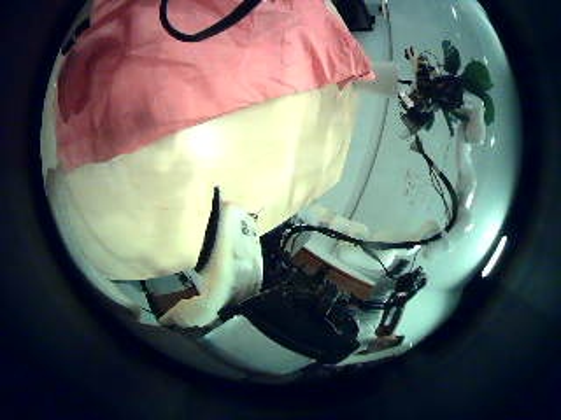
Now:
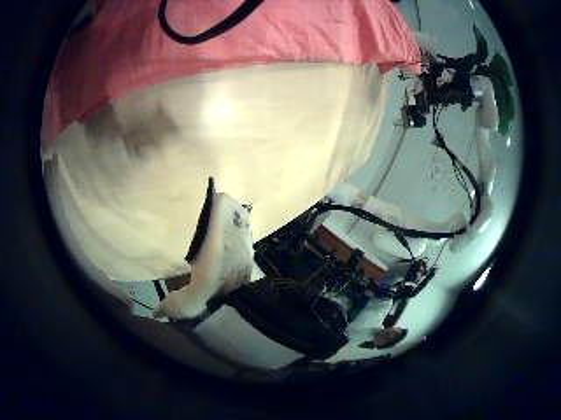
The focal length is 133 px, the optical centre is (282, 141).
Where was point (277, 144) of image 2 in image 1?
[239, 170]
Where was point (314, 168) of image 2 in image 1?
[275, 189]
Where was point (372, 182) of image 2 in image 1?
[349, 202]
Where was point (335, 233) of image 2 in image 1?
[318, 255]
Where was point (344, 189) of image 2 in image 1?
[312, 210]
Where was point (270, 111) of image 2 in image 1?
[232, 148]
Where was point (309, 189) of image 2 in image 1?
[273, 207]
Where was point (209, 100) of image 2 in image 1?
[191, 143]
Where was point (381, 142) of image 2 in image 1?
[355, 164]
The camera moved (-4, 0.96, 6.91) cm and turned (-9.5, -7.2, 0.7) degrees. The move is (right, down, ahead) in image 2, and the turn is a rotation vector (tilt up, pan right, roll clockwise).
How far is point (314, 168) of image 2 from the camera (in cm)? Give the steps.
Same point in image 1: (275, 189)
Lens distortion: small
Without the rotation = (275, 189) rotated by (9.5, 7.2, -0.7) degrees = (292, 165)
Disparity in x = 292 - 314 = -22 px
Pixels from centre = 292 - 282 = 10 px
Depth = (focal length · move right - pixels from centre · move ahead) / disparity = (133 · (-4) - 10 · 6.91) / (-22) = (-532 - 69.1) / (-22) = -601.1 / (-22) = 27.3 cm
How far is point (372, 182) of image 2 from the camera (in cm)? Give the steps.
Same point in image 1: (349, 202)
Lens distortion: too large to triangulate
Depth ≈ 111.1 cm
